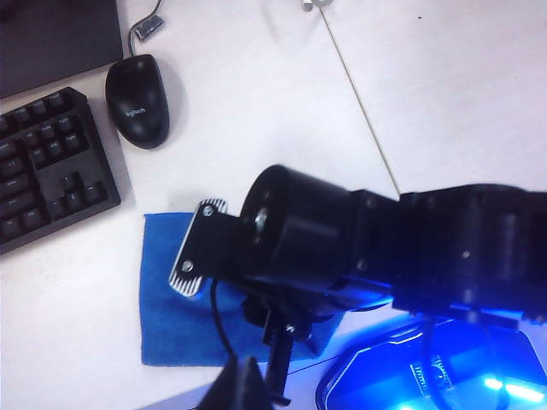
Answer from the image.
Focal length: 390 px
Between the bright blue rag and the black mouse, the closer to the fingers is the bright blue rag.
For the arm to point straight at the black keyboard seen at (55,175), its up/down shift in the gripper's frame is 8.8 cm down.
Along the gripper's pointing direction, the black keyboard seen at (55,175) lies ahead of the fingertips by 30.1 cm.
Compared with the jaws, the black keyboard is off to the left.
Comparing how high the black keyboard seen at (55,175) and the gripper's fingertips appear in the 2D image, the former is higher.
